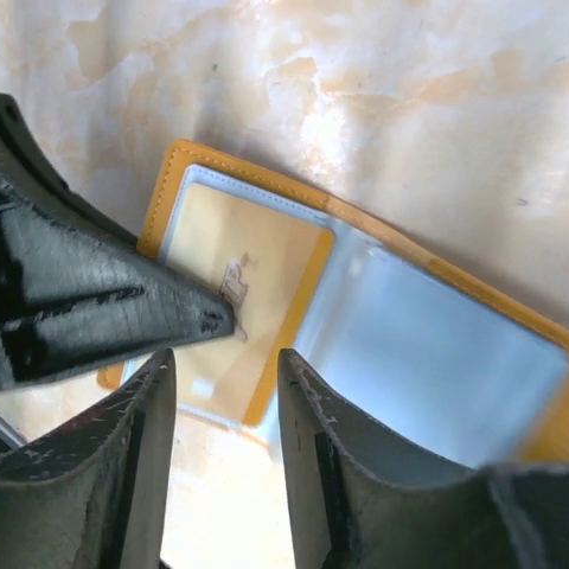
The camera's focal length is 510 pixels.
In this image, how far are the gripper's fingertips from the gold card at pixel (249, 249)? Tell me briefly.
The gap is 2.0 in.
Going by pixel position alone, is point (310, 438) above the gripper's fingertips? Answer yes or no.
No.
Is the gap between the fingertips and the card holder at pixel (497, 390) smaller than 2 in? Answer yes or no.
No.
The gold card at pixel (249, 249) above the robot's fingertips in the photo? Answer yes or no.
Yes.
